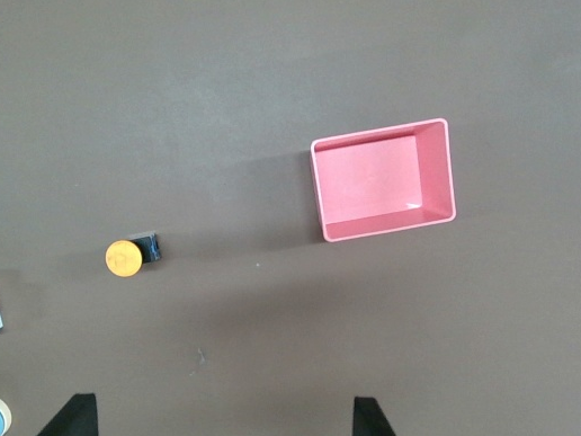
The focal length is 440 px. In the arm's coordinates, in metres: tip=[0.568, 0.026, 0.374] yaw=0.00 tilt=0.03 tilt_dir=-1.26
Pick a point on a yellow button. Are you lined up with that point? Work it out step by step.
Yellow button: at (124, 258)
Spot straight below the gripper: (243, 253)
Offset right in the picture ≈ -0.124 m
Offset up in the picture ≈ 0.009 m
Picture right, in the arm's axes = (cos(yaw), sin(yaw)) = (cos(0.00), sin(0.00)) = (1.000, 0.000)
Picture up, in the arm's axes = (-sin(yaw), cos(yaw)) = (0.000, 1.000)
Move = offset right × picture right + offset up × picture up = -0.124 × (1.000, 0.000) + 0.009 × (0.000, 1.000) = (-0.124, 0.009) m
Target = tip + move = (0.568, 0.026) + (-0.124, 0.009) = (0.444, 0.035) m
Length of the move = √((-0.124)² + 0.009²) = 0.124 m
Lined up (within 0.02 m)? 0.124 ≥ 0.02, so no
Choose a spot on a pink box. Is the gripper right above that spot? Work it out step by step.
Pink box: at (382, 180)
Spot straight below the gripper: (243, 253)
Offset right in the picture ≈ 0.169 m
Offset up in the picture ≈ 0.087 m
Picture right, in the arm's axes = (cos(yaw), sin(yaw)) = (cos(0.00), sin(0.00)) = (1.000, 0.000)
Picture up, in the arm's axes = (-sin(yaw), cos(yaw)) = (0.000, 1.000)
Move = offset right × picture right + offset up × picture up = 0.169 × (1.000, 0.000) + 0.087 × (0.000, 1.000) = (0.169, 0.087) m
Target = tip + move = (0.568, 0.026) + (0.169, 0.087) = (0.737, 0.113) m
Length of the move = √(0.169² + 0.087²) = 0.190 m
Lined up (within 0.02 m)? 0.190 ≥ 0.02, so no
